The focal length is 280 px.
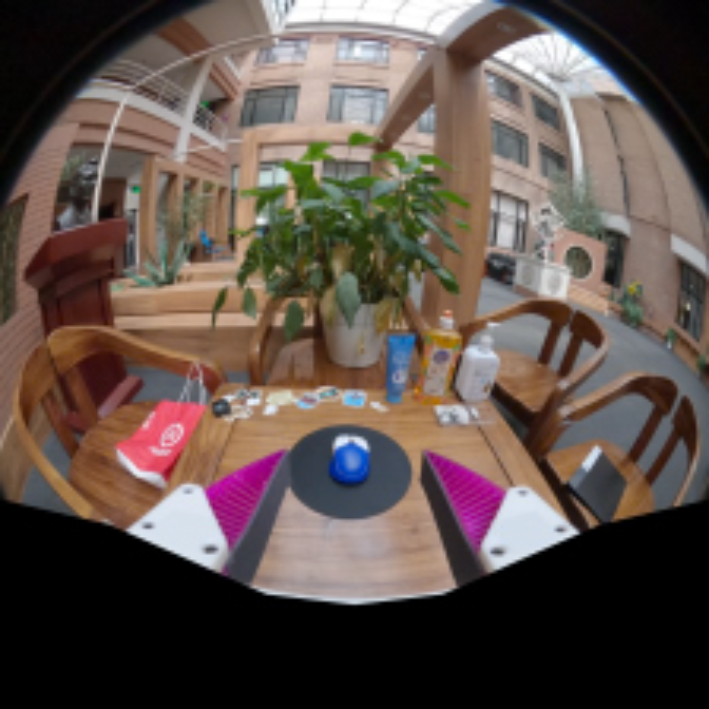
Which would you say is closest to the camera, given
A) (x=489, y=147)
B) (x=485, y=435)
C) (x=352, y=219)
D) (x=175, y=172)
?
(x=485, y=435)

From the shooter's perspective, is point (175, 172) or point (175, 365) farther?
point (175, 172)

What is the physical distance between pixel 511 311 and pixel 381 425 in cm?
117.8

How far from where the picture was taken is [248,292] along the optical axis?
1.038m

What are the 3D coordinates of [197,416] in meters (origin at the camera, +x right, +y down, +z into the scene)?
(-0.422, 0.168, 0.645)

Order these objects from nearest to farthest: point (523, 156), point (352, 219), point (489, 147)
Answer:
point (352, 219) < point (489, 147) < point (523, 156)

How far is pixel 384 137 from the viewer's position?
3.216 meters

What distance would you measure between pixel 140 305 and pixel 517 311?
2825 millimetres

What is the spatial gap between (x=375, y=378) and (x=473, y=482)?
3.076 feet

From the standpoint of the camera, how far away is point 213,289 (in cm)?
189.0

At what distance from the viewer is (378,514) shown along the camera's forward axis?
359 millimetres

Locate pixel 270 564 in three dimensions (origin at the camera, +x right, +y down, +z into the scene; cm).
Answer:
(-10.9, 27.4, 26.5)

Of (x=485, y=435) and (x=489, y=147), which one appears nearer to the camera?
(x=485, y=435)

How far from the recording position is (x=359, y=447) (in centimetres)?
43.0

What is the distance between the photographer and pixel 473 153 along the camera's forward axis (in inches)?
48.18

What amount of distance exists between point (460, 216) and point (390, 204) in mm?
728

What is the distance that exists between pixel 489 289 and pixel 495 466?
17.769 feet

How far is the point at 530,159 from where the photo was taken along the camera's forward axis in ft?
16.851

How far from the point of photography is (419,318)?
1119 mm

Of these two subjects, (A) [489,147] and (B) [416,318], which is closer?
(B) [416,318]

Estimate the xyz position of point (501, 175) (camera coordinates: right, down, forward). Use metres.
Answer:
(4.000, -4.852, 5.539)

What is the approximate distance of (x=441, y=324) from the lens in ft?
1.834

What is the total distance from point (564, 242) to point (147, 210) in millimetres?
9903
